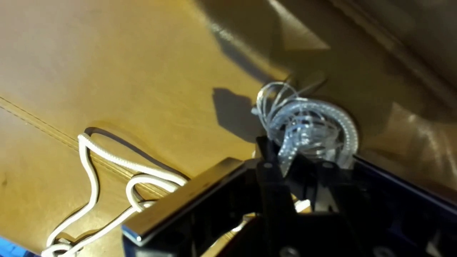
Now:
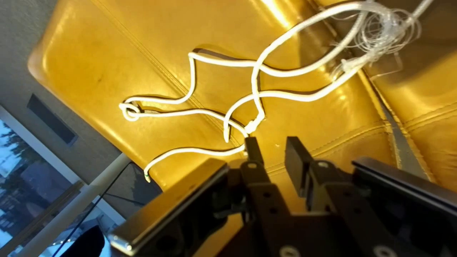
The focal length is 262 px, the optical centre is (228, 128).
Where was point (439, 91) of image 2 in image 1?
out of view
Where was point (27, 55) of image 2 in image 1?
out of view
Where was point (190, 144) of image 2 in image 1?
hidden
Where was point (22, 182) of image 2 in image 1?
out of view
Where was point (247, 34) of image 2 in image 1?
[183, 66]
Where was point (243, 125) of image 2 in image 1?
hidden
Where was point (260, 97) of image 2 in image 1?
hidden
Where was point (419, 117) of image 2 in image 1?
out of view
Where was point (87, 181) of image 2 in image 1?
out of view
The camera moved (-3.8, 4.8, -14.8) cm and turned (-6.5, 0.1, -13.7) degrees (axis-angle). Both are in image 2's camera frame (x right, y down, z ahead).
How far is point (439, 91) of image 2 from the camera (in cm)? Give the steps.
Match in image 1: out of view, so can't triangulate
Depth by eye: about 24.4 cm
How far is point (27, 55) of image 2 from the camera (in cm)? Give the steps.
Match in image 1: out of view, so can't triangulate
Depth by eye: about 165.4 cm
